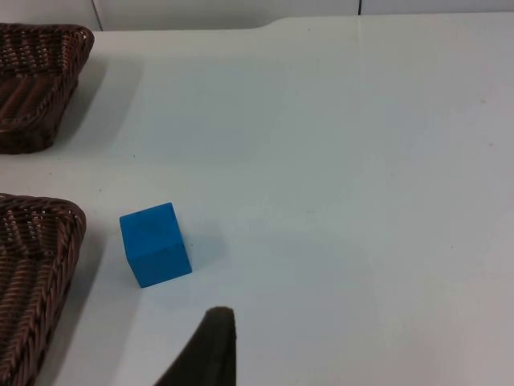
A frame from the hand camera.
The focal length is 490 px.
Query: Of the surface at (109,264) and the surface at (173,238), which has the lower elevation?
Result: The surface at (109,264).
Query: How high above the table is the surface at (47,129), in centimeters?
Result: 3.4 cm.
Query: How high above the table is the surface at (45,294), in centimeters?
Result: 6.1 cm.
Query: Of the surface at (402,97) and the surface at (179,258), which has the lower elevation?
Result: The surface at (402,97).
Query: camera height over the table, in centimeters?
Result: 38.1 cm.
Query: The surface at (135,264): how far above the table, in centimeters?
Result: 3.7 cm.
